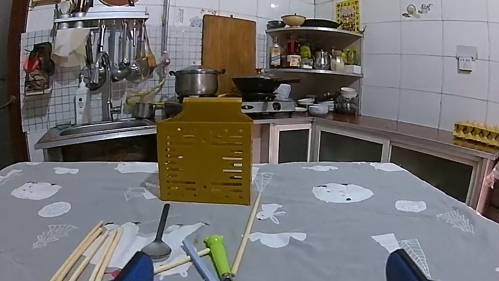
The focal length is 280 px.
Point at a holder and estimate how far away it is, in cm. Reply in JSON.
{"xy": [206, 155], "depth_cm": 42.8}
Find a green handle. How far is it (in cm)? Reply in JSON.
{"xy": [218, 251], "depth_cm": 29.7}
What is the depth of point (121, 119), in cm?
145.6
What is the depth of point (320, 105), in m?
2.06
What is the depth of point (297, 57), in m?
1.99
